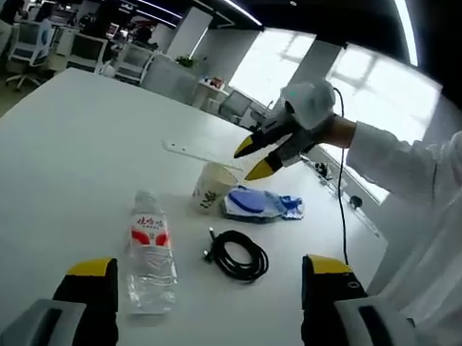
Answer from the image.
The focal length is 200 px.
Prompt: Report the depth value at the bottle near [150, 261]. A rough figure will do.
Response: 19 cm

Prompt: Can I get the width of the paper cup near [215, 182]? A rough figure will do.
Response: 6 cm

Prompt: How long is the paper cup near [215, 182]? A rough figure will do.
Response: 10 cm

